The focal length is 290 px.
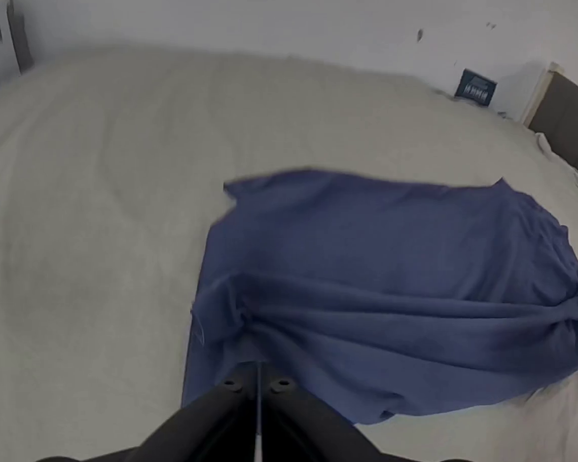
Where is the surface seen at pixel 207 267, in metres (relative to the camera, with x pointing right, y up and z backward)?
(-0.076, -0.034, -0.257)

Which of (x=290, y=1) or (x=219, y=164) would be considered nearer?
(x=219, y=164)

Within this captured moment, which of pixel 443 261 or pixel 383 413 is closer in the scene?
pixel 383 413

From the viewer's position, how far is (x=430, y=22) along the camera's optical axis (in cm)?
76.6

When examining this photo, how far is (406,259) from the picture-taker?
0.309 metres

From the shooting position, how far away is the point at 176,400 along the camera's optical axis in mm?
181

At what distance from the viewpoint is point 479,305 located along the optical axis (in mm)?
262

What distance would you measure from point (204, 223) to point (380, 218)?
0.208 metres

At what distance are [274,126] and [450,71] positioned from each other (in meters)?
0.897

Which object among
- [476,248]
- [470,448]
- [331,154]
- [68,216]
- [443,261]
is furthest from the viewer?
[331,154]

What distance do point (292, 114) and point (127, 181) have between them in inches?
12.20

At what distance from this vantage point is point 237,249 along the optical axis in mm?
275

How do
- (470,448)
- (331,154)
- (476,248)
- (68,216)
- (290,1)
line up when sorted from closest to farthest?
(470,448), (68,216), (476,248), (331,154), (290,1)

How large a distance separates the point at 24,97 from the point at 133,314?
739 mm

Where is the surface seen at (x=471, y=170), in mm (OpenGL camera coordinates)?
(358, 119, -486)

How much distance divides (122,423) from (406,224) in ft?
1.196

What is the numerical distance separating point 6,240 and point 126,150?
0.682 feet

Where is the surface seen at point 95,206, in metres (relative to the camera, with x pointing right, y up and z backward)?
(-0.224, 0.030, -0.284)

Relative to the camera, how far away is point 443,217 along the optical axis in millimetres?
371

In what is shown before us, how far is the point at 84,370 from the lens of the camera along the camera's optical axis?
0.175 meters

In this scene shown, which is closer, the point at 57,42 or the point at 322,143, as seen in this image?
the point at 322,143

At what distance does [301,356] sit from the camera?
0.687 feet

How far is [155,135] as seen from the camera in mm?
391
